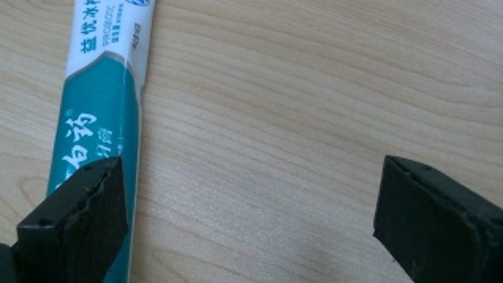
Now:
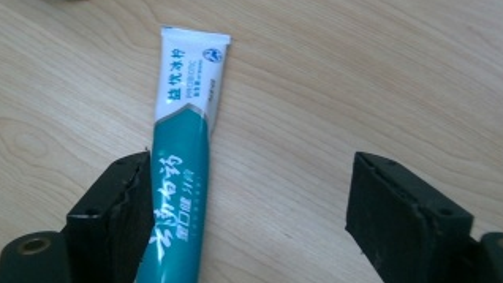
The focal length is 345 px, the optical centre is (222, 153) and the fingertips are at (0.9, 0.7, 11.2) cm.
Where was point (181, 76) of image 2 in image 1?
[96, 23]
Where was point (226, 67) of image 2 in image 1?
[158, 14]
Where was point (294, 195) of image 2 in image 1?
[256, 153]
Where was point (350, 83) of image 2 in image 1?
[310, 16]
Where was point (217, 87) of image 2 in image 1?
[145, 34]
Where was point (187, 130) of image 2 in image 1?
[104, 82]
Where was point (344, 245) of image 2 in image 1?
[328, 209]
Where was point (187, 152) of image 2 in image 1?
[104, 108]
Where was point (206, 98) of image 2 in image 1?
[128, 44]
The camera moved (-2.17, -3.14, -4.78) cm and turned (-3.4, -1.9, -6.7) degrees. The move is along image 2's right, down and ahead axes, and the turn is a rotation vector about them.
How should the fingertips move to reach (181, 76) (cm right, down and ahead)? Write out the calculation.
Same point in image 1: (96, 23)
Lens distortion: small
Without the rotation = (96, 23) rotated by (3.4, 1.9, 6.7) degrees = (123, -13)
Shift in y = -13 − 76 = -89 px
Pixels from centre = -13 − 153 = -166 px
Depth = (focal length × move down − pixels from centre × move ahead) / shift = (345 × (-3.14) − (-166) × (-4.78)) / (-89) = (-1083.3 − 793.48) / (-89) = -1876.78 / (-89) = 21.1 cm
Right of the camera = (x − centre x) × depth / focal length = (181 − 222) × 21.1 / 345 = -2.5 cm
Down from the camera = (y − centre y) × depth / focal length = (76 − 153) × 21.1 / 345 = -4.7 cm
From the fingertips = (right, down, depth) − fingertips = (-2.5, -4.7, 21.1) − (0.9, 0.7, 11.2) = (-3.4, -5.4, 9.9) cm
Between the fingers? no
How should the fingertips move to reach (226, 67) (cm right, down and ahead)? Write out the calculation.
Same point in image 1: (158, 14)
Lens distortion: small
Without the rotation = (158, 14) rotated by (3.4, 1.9, 6.7) degrees = (186, -16)
Shift in y = -16 − 67 = -83 px
Pixels from centre = -16 − 153 = -169 px
Depth = (focal length × move down − pixels from centre × move ahead) / shift = (345 × (-3.14) − (-169) × (-4.78)) / (-83) = (-1083.3 − 807.82) / (-83) = -1891.12 / (-83) = 22.8 cm
Right of the camera = (x − centre x) × depth / focal length = (226 − 222) × 22.8 / 345 = 0.3 cm
Down from the camera = (y − centre y) × depth / focal length = (67 − 153) × 22.8 / 345 = -5.7 cm
From the fingertips = (right, down, depth) − fingertips = (0.3, -5.7, 22.8) − (0.9, 0.7, 11.2) = (-0.6, -6.4, 11.6) cm
Between the fingers? no
